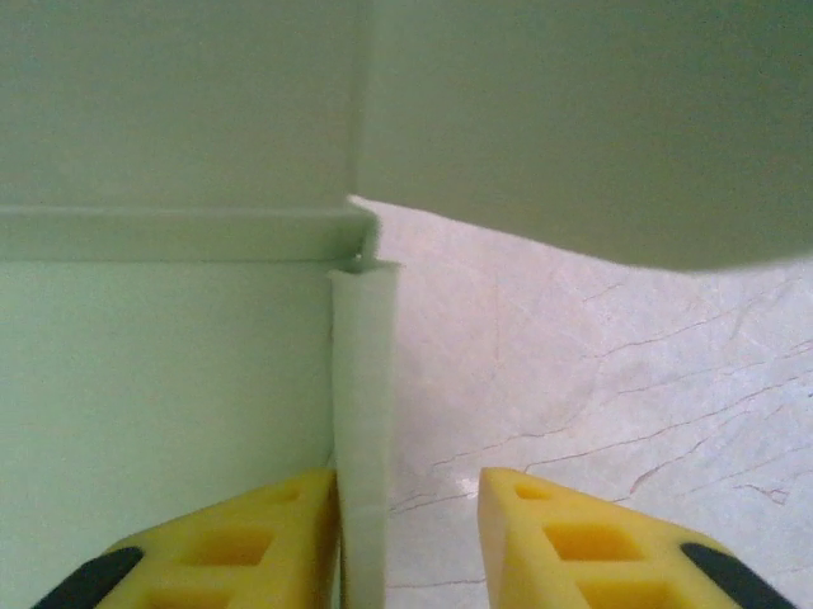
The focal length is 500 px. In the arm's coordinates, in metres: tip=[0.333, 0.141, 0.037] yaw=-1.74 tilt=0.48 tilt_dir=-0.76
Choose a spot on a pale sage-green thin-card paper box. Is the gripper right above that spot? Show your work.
Pale sage-green thin-card paper box: at (198, 294)
Going straight down, the gripper lands at: (381, 454)
Offset right in the picture ≈ -0.038 m
Offset up in the picture ≈ 0.037 m
Picture right, in the arm's axes = (cos(yaw), sin(yaw)) = (cos(-1.74), sin(-1.74)) = (-0.168, -0.986)
Picture up, in the arm's axes = (-sin(yaw), cos(yaw)) = (0.986, -0.168)
Move = offset right * picture right + offset up * picture up = -0.038 * (-0.168, -0.986) + 0.037 * (0.986, -0.168) = (0.043, 0.031) m
Goal = tip + move = (0.333, 0.141) + (0.043, 0.031) = (0.376, 0.172) m
Length of the move = sqrt(0.043^2 + 0.031^2) = 0.053 m
Lined up (within 0.02 m)? 0.053 >= 0.02, so no
